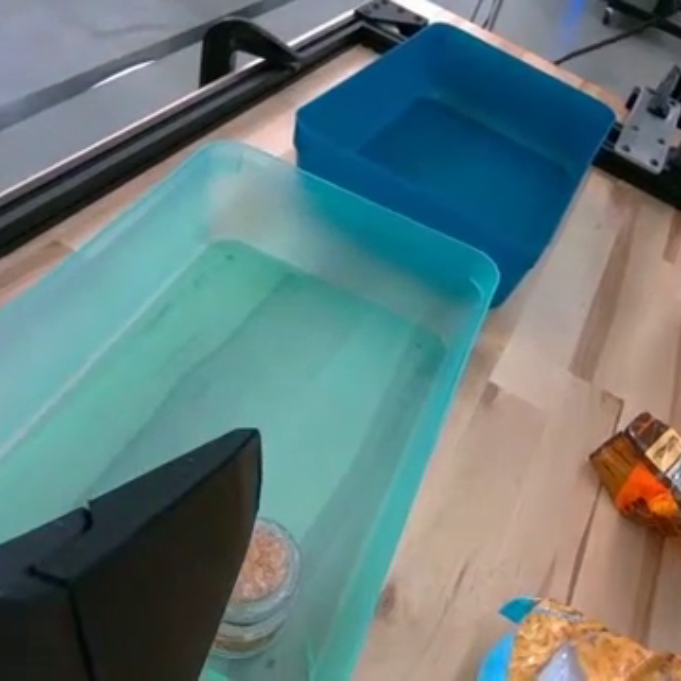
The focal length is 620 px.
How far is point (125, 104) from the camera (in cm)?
184.3
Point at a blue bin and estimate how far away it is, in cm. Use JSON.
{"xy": [454, 135], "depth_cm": 56.9}
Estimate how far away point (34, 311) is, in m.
0.27
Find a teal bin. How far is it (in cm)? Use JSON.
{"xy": [265, 309], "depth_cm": 37.2}
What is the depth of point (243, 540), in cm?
9.8
